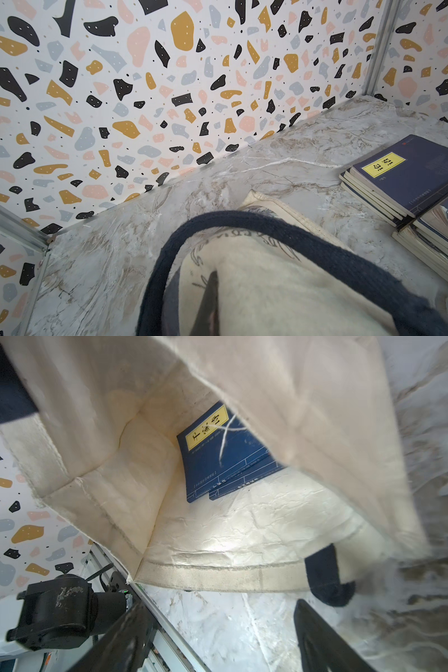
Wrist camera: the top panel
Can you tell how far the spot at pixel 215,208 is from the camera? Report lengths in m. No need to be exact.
0.48 meters

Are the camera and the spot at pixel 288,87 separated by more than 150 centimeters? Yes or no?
no

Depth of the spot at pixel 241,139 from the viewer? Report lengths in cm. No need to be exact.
65 centimeters

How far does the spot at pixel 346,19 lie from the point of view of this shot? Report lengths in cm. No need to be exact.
56 centimeters

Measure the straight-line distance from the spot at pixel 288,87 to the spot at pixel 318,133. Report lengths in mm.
165 millimeters

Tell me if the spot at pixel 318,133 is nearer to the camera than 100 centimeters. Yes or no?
yes

